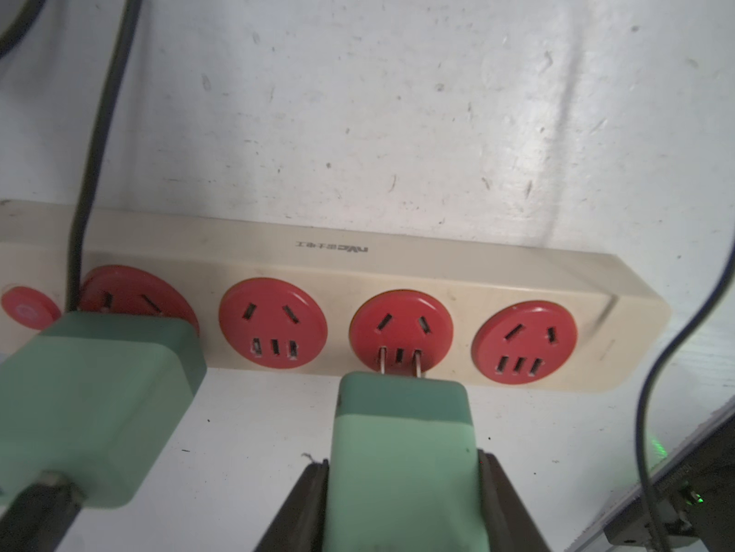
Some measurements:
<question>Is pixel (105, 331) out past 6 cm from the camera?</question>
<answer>Yes.</answer>
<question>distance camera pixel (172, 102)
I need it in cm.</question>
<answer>10.0 cm.</answer>
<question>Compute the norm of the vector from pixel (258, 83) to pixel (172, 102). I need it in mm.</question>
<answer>29 mm.</answer>
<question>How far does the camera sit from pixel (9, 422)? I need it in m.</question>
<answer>0.070 m.</answer>
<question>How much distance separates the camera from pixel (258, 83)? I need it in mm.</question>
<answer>98 mm.</answer>
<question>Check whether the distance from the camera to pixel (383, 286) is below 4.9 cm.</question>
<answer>No.</answer>
